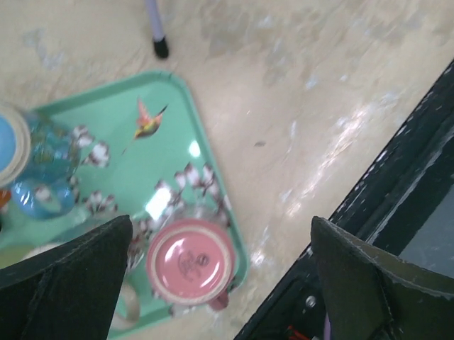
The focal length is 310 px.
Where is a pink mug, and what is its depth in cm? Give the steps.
Position in the image: (189, 265)
Endpoints: (148, 249), (235, 262)
Apparent span = sqrt((235 - 148)**2 + (262 - 249)**2) = 88 px
Real span ~ 8.3 cm
Distance from the camera = focal length * real span / apparent span = 310 * 8.3 / 88 = 29.2 cm
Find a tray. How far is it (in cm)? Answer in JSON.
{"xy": [133, 182], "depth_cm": 39.4}
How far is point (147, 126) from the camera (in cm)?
39.5
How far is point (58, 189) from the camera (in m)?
0.353
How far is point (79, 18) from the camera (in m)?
0.389
